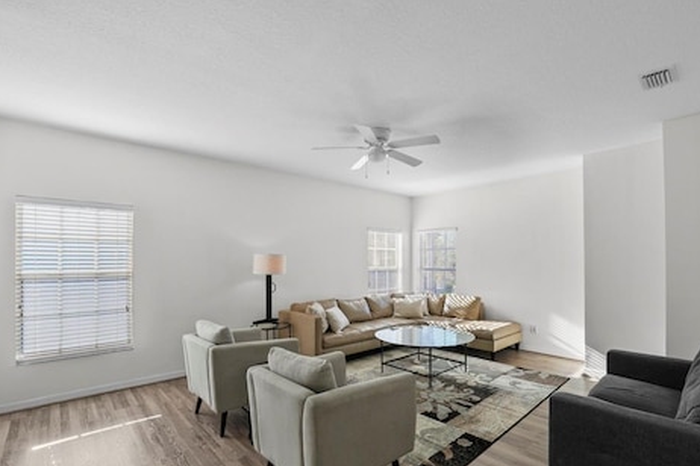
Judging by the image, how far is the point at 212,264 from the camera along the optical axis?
15.9 feet

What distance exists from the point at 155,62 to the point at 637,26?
300 centimetres

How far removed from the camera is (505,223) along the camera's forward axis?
5.97m

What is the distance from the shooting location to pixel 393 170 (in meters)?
5.50

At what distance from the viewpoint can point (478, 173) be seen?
552 centimetres

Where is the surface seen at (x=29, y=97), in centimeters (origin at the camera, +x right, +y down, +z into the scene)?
(-257, -108, 327)

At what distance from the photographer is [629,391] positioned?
94.5 inches

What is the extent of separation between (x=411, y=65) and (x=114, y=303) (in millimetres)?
3845

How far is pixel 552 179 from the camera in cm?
544

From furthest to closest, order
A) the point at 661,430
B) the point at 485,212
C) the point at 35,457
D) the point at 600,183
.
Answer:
the point at 485,212 > the point at 600,183 > the point at 35,457 > the point at 661,430

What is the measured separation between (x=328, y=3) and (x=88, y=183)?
3.37 meters

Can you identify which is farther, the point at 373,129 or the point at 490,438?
the point at 373,129

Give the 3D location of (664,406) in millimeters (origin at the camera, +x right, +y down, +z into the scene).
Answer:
(2015, 1110, 2195)

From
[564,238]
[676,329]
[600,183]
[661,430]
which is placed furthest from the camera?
[564,238]

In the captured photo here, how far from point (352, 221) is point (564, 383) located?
397 centimetres

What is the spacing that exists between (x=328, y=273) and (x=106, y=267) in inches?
118

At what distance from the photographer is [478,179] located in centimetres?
591

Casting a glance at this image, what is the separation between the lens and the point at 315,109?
3381mm

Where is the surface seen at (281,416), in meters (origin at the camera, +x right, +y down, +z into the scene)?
(-0.38, 1.06, 2.09)

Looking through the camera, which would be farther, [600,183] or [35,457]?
[600,183]

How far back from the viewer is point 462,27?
2.21 m

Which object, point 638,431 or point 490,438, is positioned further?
point 490,438

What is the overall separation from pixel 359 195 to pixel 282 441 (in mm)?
4995
